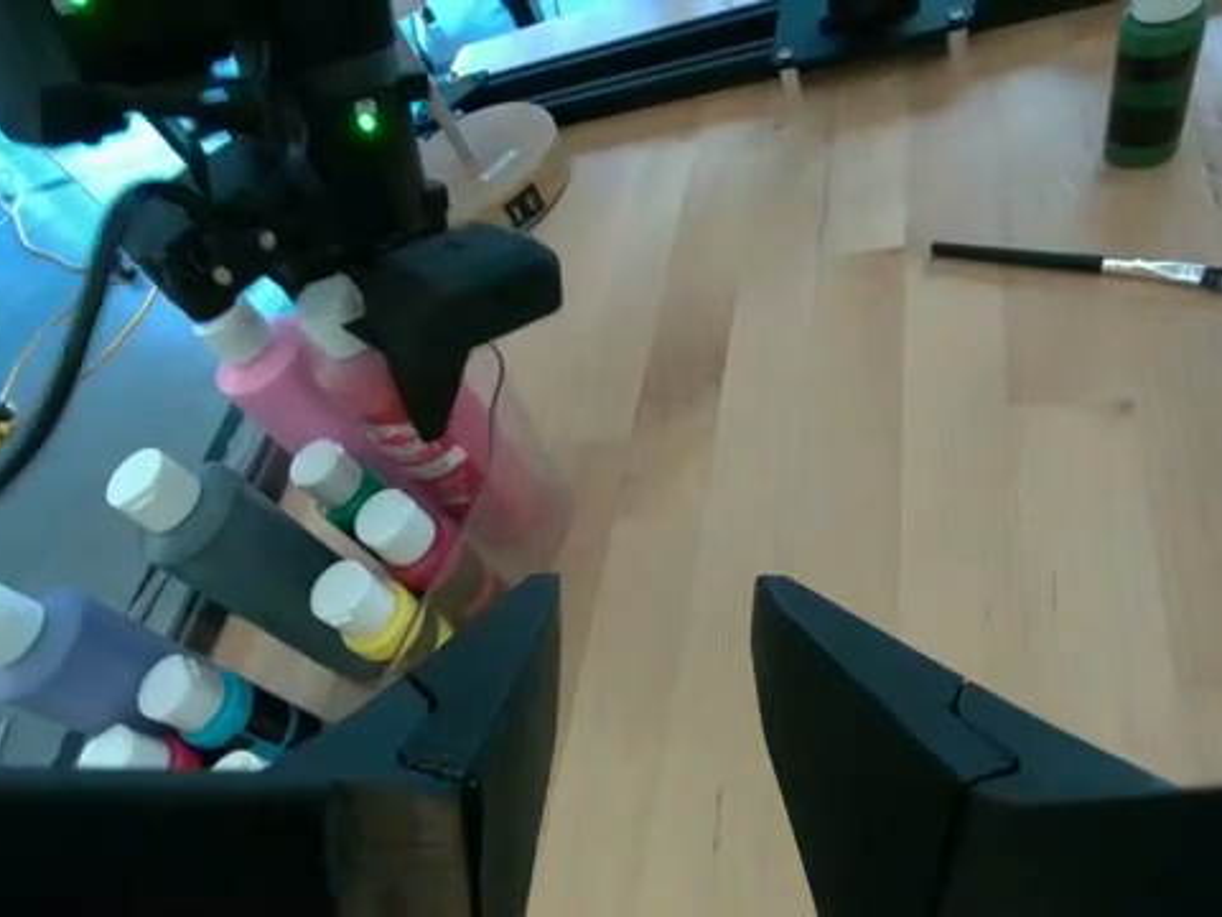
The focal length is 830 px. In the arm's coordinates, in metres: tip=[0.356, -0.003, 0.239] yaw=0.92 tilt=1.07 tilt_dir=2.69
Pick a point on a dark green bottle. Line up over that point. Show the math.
Dark green bottle: at (1149, 72)
Where the gripper would land: below the picture
Offset right in the picture ≈ 0.215 m
Offset up in the picture ≈ 0.333 m
Picture right, in the arm's axes = (cos(yaw), sin(yaw)) = (cos(0.92), sin(0.92)) = (0.606, 0.796)
Picture up, in the arm's axes = (-sin(yaw), cos(yaw)) = (-0.796, 0.606)
Move = offset right × picture right + offset up × picture up = 0.215 × (0.606, 0.796) + 0.333 × (-0.796, 0.606) = (-0.135, 0.373) m
New position = tip + move = (0.356, -0.003) + (-0.135, 0.373) = (0.221, 0.370) m
Length of the move = √((-0.135)² + 0.373²) = 0.397 m
Lined up to begin with (within 0.02 m)? 0.397 ≥ 0.02, so no
